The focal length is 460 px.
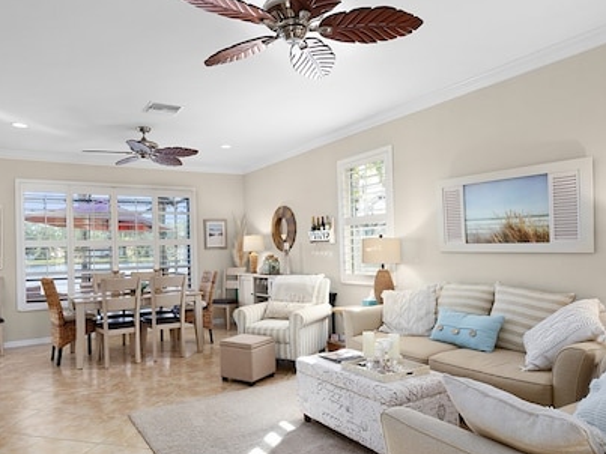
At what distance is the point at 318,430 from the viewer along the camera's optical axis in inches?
127

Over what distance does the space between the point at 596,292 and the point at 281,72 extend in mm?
2876

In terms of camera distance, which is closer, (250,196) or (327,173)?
(327,173)

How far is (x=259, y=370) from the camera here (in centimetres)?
433

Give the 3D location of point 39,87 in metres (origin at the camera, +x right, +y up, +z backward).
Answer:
(-2.29, 1.20, -3.85)

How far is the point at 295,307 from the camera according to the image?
5264 millimetres

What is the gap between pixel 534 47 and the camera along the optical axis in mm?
3643

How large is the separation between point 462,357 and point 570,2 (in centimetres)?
237

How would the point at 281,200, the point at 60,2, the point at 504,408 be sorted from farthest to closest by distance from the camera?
the point at 281,200, the point at 60,2, the point at 504,408

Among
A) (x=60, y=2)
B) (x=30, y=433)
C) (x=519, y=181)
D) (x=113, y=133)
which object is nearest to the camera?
(x=60, y=2)

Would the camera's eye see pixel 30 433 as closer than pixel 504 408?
No

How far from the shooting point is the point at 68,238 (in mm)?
6526

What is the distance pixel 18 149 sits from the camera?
6086 mm

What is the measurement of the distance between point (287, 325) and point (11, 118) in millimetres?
3656

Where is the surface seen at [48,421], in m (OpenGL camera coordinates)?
(-1.97, -1.51, -3.36)

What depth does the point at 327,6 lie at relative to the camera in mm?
2154

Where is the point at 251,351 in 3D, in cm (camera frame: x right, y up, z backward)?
(-49, -117, -427)

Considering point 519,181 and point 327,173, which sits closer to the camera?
point 519,181

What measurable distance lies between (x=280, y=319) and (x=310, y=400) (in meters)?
2.07

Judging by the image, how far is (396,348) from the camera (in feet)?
9.96

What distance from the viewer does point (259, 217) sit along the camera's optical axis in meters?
7.72

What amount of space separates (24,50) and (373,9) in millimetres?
2468

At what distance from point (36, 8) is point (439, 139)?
11.5ft
